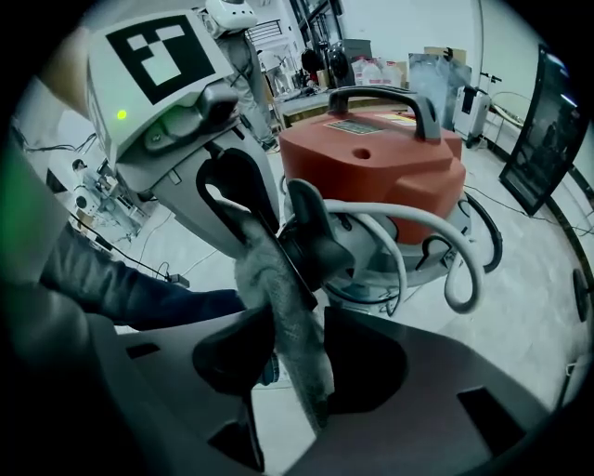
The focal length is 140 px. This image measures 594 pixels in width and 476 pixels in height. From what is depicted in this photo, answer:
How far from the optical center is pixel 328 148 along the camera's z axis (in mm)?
95

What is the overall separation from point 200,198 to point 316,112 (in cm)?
196.5

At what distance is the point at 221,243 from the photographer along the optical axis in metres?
0.11

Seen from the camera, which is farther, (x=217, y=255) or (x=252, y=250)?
(x=217, y=255)

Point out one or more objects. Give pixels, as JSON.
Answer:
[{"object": "white hose", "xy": [476, 273]}, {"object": "grey fabric dust bag", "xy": [279, 298]}, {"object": "red vacuum cleaner", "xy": [371, 159]}]

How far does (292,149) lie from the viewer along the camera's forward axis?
0.373ft

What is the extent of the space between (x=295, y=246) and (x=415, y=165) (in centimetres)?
10.8

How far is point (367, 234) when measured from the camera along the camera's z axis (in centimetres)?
10.1

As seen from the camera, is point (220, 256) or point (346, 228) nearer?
point (346, 228)

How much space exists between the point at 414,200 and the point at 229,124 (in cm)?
15.6

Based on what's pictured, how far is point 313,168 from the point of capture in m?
0.10

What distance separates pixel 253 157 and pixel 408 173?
12.9cm

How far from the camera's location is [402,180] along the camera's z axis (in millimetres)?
78

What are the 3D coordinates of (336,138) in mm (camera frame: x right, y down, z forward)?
(32, -88, 104)

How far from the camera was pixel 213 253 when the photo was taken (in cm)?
72.4

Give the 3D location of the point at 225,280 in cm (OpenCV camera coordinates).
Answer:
(-36.1, 19.9, 61.4)

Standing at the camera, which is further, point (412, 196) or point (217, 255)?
point (217, 255)

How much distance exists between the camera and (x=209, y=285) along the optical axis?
624 millimetres
